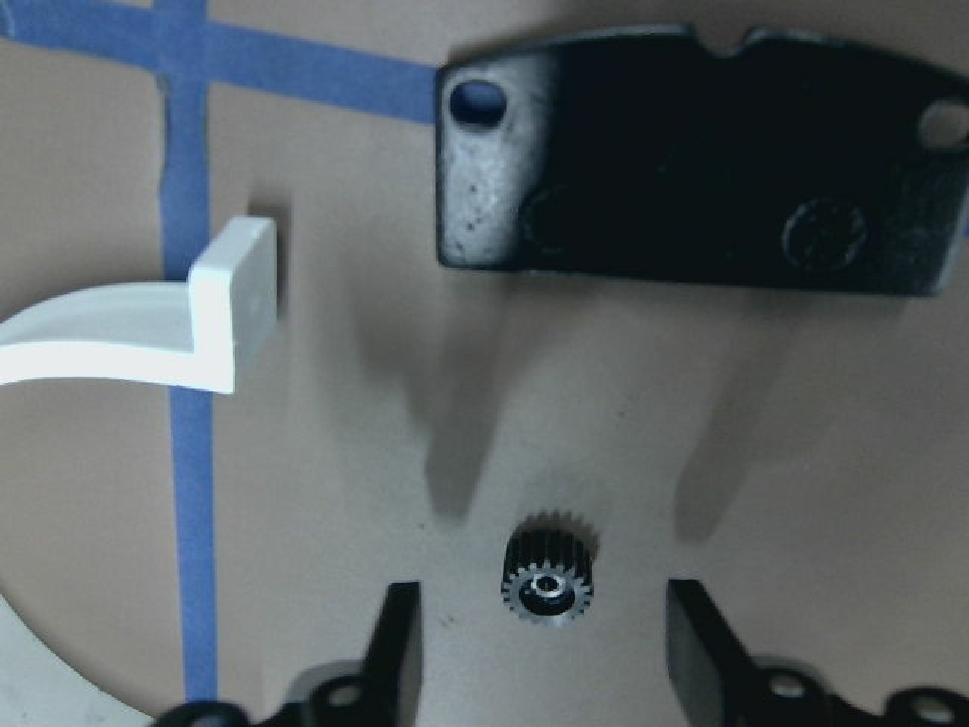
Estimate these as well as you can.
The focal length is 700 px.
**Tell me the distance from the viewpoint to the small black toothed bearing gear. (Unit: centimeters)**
16.8 cm.

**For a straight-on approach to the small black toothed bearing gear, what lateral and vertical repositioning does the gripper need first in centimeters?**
Right: 0.2 cm; up: 0.6 cm.

